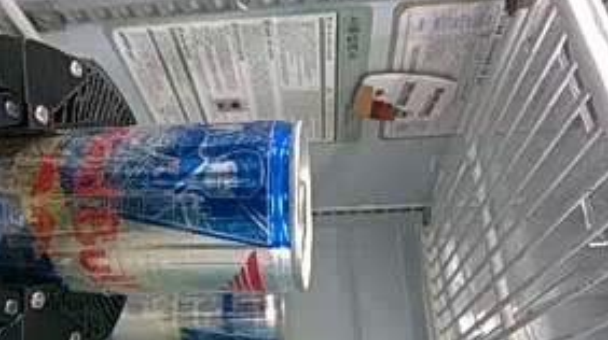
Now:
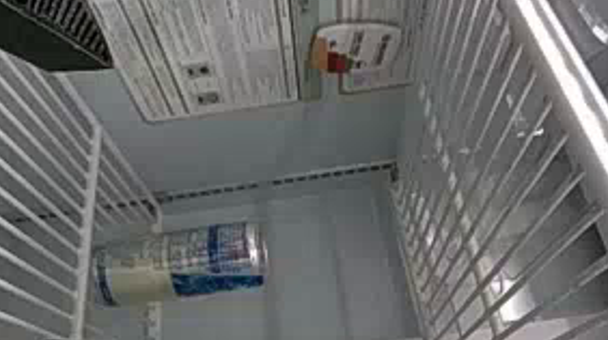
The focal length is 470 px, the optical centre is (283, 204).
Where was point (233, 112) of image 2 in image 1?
hidden
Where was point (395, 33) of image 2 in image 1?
[450, 86]
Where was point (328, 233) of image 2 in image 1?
[350, 273]
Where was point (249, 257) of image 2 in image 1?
[265, 317]
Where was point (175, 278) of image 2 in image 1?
[185, 333]
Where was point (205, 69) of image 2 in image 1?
[237, 105]
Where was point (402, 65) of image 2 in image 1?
[452, 117]
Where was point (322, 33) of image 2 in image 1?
[369, 80]
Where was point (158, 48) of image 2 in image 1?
[188, 80]
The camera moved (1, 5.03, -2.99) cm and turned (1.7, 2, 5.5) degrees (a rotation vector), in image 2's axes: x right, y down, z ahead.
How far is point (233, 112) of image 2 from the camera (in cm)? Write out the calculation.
In image 1: hidden, so can't triangulate
Estimated depth ≈ 43.0 cm
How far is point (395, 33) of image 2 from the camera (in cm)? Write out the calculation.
In image 1: (450, 86)
Lens distortion: small
With the camera's turn undone = (450, 86) rotated by (-1.7, -2, -5.5) degrees = (419, 88)
Disparity in y = 88 − 33 = 55 px
Pixels from centre = 88 − 204 = -116 px
Depth = (focal length × move down − pixels from centre × move ahead) / disparity = (470 × 5.03 − (-116) × (-2.99)) / 55 = (2364.1 − 346.84) / 55 = 2017.26 / 55 = 36.7 cm
